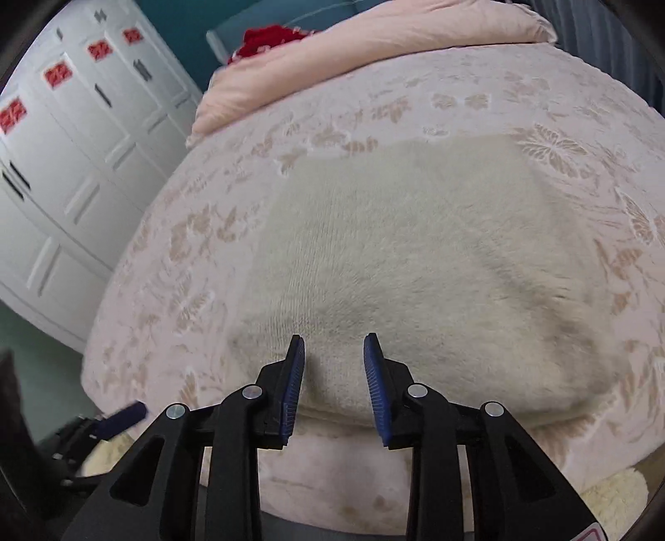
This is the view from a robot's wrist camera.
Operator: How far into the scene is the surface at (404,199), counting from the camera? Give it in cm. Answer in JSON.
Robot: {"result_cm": 16.5}
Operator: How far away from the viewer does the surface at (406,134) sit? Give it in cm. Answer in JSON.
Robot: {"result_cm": 32.4}
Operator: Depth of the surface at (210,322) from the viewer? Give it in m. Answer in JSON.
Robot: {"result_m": 0.271}
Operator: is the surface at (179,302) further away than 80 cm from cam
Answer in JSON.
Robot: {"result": false}
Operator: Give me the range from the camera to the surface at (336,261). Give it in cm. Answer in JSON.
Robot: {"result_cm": 15.3}
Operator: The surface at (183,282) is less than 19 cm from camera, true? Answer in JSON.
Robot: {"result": false}
